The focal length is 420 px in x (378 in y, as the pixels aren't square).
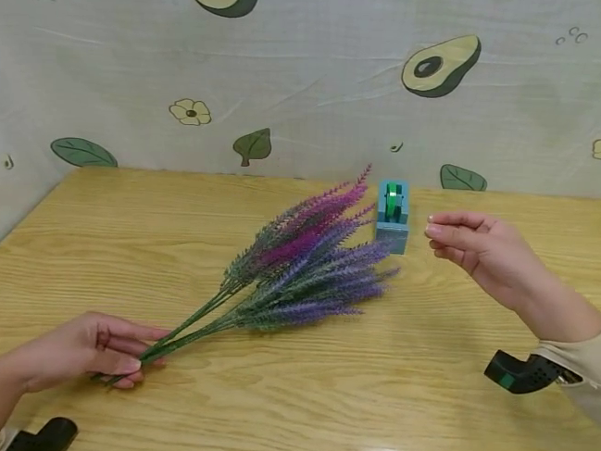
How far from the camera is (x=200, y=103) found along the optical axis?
62.1cm

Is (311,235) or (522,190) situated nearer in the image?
(311,235)

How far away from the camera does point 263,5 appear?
18.79 inches

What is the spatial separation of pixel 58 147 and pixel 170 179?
17.4 centimetres

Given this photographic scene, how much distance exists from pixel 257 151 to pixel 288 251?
0.930ft

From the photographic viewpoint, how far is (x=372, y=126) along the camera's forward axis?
609 mm

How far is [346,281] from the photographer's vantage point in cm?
49.8

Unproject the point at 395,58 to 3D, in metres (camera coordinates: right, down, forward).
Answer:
(0.117, -0.232, 0.502)

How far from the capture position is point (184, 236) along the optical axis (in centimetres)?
63.7

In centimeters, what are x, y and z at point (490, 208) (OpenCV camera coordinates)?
(30.9, -2.9, 65.3)

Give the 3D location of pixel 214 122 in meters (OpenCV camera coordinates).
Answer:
(-0.127, -0.172, 0.648)

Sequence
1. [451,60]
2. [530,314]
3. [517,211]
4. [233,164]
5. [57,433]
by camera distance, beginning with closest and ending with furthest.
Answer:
[530,314]
[57,433]
[451,60]
[517,211]
[233,164]

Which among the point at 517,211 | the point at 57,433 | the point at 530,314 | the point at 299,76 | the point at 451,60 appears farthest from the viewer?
the point at 517,211

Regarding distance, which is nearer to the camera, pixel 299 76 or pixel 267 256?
pixel 267 256

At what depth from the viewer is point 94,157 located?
2.508ft

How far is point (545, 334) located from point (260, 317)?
29.0cm

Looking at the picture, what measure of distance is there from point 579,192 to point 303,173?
1.539ft

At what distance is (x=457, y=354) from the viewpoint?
1.565ft

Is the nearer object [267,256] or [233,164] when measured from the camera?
[267,256]

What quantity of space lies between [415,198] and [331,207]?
0.27 m

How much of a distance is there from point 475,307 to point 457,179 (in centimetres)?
25.3

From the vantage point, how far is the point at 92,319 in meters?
0.46

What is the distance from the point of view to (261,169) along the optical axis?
0.73 metres
